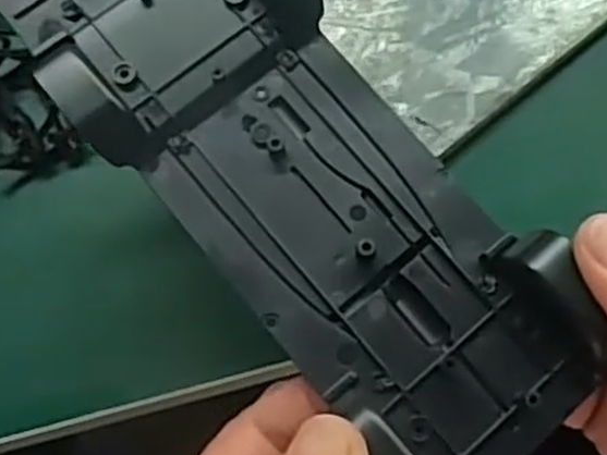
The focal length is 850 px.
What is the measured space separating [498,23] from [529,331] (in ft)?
0.45

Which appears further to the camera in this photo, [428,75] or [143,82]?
[428,75]

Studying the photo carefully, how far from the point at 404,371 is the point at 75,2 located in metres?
0.14

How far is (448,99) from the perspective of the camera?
311mm

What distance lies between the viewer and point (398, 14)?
1.065ft

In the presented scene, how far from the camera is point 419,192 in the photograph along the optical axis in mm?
242

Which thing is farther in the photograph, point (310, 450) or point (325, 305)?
point (325, 305)

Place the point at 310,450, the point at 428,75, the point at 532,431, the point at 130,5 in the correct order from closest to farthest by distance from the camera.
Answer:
the point at 310,450
the point at 532,431
the point at 130,5
the point at 428,75

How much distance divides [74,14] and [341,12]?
0.374ft

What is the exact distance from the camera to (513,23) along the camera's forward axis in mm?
316

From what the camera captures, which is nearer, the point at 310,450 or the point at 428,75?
the point at 310,450

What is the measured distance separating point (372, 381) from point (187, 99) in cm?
9.4

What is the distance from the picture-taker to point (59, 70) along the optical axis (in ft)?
0.77

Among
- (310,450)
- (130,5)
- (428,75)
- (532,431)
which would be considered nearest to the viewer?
(310,450)

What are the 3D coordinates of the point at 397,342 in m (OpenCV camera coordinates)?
(0.026, 0.031, 0.233)

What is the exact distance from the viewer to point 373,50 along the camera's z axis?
320 mm

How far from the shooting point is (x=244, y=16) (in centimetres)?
24.9

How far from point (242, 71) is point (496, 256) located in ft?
0.29

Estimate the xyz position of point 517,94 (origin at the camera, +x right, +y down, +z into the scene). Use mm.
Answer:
(79, -49, 308)

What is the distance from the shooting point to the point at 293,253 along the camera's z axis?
239 mm

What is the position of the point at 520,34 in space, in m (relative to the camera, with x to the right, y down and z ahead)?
(0.083, -0.074, 0.314)

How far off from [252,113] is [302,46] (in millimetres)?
26

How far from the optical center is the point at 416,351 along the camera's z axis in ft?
0.76
